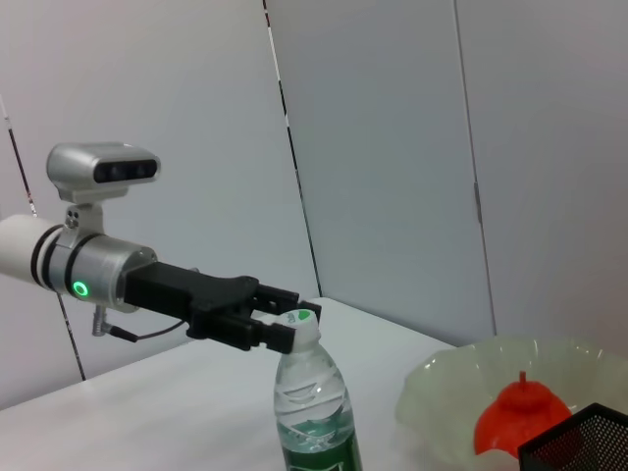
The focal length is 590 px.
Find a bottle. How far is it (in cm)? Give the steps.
Location: (314, 407)
Endpoints: (274, 398), (345, 387)
Size in the image = √((345 - 274)² + (398 - 387)²) = 72 px
Physical size ≈ 5.6 cm
Depth = focal length · physical size / size in the image = 590 · 5.6 / 72 = 45.9 cm
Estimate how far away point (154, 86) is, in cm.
89.5
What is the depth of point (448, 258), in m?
0.747
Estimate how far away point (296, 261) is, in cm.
104.3
